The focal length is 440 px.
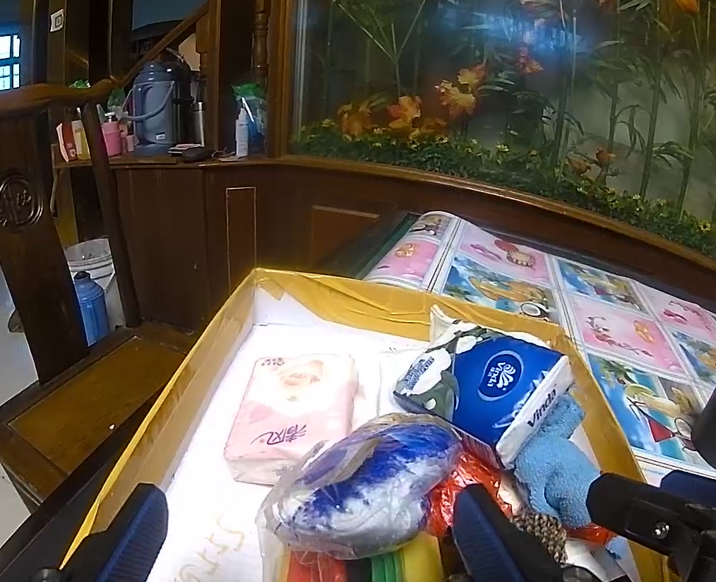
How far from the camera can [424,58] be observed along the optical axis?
4.048 feet

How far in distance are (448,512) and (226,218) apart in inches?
56.18

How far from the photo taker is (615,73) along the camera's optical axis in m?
1.076

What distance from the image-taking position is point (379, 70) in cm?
129.9

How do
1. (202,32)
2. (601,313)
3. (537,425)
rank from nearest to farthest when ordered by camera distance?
(537,425)
(601,313)
(202,32)

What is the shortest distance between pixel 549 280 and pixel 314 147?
3.579 feet

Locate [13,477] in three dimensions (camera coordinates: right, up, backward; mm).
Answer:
(-523, -262, -456)

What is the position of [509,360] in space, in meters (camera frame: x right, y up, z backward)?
(0.066, -0.028, -0.179)

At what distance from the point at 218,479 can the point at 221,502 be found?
14 millimetres

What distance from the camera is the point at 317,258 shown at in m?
1.517

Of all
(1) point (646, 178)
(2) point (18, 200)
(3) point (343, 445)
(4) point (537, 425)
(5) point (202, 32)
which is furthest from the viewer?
(5) point (202, 32)

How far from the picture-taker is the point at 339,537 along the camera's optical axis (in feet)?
0.332

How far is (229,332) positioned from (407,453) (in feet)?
0.513

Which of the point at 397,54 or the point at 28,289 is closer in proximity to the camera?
the point at 28,289

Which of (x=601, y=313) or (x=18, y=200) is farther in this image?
(x=18, y=200)

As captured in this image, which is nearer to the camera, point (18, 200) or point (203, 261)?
point (18, 200)

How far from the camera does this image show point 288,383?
21.1cm

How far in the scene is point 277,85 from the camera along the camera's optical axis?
134.3cm

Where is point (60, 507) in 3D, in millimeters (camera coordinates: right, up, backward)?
(-147, -101, -156)

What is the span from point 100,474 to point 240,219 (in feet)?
4.462

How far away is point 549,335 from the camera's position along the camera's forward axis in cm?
29.7

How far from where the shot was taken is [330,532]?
10.1cm

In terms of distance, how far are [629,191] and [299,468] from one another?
1.458 meters
